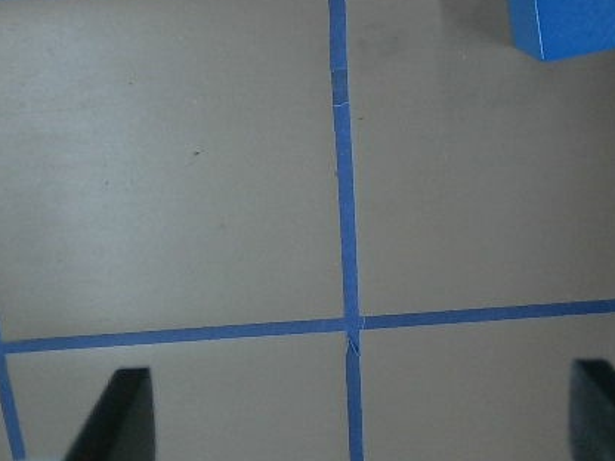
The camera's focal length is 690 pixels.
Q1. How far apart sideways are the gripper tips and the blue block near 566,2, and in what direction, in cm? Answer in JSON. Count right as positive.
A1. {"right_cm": 12.5}

